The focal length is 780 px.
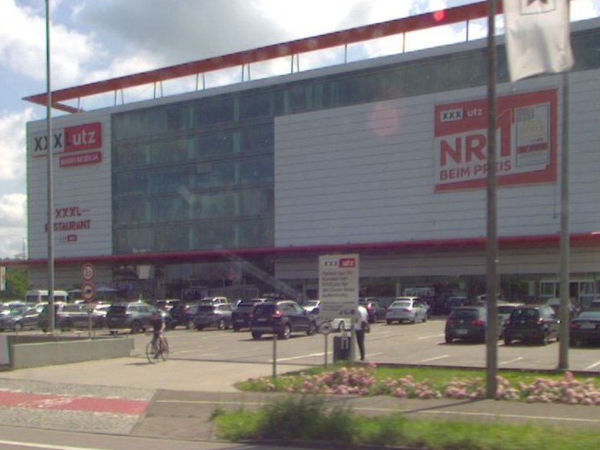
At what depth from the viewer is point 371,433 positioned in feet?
32.6

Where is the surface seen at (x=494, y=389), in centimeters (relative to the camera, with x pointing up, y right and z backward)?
(-290, 355, -1423)

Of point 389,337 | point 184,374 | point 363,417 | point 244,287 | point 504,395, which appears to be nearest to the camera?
point 363,417

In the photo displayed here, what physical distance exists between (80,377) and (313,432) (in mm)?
11735

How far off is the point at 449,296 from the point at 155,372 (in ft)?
190

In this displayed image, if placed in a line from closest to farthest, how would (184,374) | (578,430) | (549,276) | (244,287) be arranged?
(578,430) < (184,374) < (549,276) < (244,287)

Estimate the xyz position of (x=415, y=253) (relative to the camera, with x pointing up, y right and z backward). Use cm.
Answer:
(-285, 1129, -7809)

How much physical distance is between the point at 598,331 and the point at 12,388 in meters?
20.9

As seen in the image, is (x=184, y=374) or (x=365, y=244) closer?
(x=184, y=374)

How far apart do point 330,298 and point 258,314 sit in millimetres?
14986

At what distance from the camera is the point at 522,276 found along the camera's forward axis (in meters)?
73.3

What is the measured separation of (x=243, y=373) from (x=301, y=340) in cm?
1530

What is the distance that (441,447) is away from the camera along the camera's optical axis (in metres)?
9.35

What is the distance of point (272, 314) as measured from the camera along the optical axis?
36244 mm

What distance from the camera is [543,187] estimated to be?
7269 centimetres

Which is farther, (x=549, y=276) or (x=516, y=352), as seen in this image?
(x=549, y=276)

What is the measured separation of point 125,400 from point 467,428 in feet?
27.1

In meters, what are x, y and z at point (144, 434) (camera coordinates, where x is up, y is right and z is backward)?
(-3.08, -2.39, -11.68)

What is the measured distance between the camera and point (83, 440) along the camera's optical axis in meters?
11.2

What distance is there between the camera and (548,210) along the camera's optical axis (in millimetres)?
72272

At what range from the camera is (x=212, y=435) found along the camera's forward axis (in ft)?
37.2

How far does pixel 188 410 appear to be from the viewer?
14.0m

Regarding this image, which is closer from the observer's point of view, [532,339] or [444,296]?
[532,339]
